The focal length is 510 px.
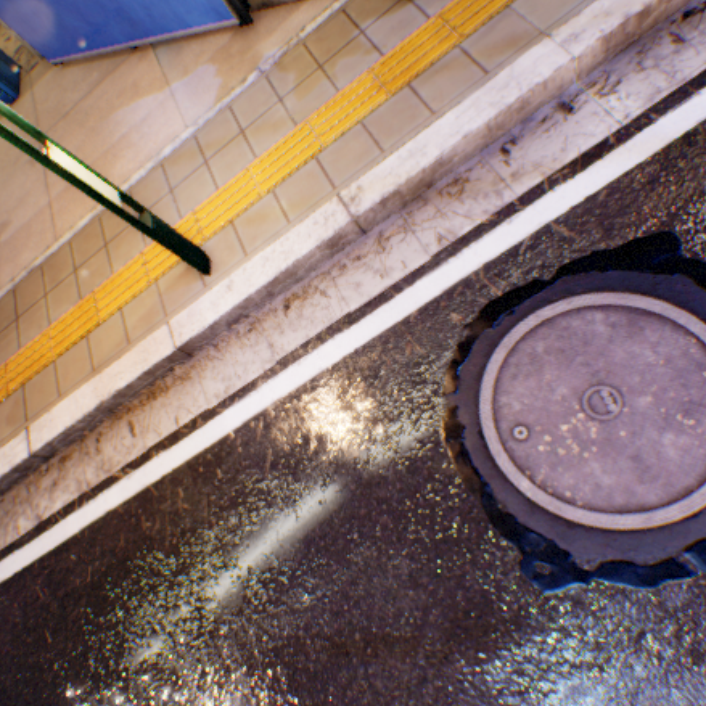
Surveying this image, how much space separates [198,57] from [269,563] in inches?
156

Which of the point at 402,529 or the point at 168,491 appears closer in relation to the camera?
the point at 402,529

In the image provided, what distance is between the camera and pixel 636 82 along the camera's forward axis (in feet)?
8.93

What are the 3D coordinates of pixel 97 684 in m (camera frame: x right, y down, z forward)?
(-1.49, 1.92, 2.92)

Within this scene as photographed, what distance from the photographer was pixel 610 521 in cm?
216

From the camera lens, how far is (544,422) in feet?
7.84

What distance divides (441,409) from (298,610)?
124 cm

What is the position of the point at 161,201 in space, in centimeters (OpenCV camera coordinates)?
(-145, -114, 378)

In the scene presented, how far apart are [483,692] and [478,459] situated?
94 centimetres

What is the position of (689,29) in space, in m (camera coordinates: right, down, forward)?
(1.69, -1.64, 2.69)

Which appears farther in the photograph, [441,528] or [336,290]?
[336,290]

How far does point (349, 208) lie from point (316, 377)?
39.4 inches

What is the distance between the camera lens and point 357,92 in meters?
3.25

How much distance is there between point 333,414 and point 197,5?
3342mm

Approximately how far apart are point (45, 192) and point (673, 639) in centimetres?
541

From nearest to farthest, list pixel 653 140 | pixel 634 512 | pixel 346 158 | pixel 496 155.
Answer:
pixel 634 512
pixel 653 140
pixel 496 155
pixel 346 158

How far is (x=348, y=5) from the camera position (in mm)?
3588

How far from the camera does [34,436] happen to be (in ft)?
11.6

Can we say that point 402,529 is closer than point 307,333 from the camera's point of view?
Yes

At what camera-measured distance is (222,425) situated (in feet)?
10.3

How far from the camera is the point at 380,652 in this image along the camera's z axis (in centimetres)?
236

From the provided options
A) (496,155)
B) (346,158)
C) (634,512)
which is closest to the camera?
(634,512)

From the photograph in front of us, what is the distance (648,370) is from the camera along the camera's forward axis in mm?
2286
